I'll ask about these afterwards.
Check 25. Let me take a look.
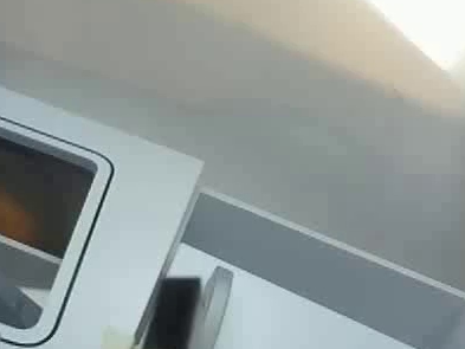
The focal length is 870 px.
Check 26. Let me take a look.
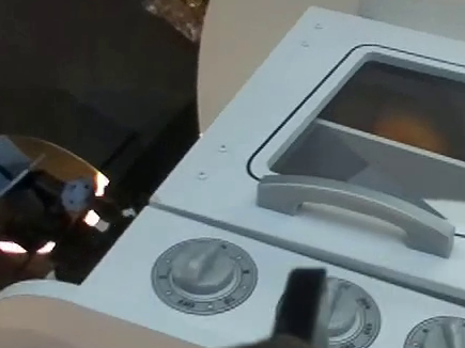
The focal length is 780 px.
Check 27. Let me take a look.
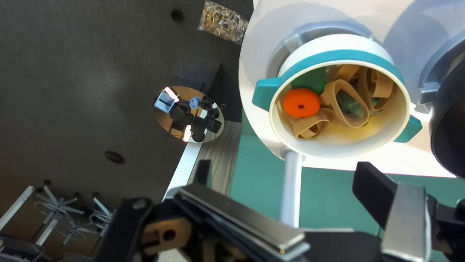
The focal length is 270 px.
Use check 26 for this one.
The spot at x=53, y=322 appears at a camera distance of 45.3cm.
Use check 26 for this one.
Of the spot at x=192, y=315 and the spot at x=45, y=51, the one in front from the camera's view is the spot at x=192, y=315.
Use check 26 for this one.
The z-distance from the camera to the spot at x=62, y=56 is 199.8cm.
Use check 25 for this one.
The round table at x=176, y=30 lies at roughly 70.0cm from the camera.
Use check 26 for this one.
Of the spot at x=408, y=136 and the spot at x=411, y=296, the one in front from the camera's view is the spot at x=411, y=296.
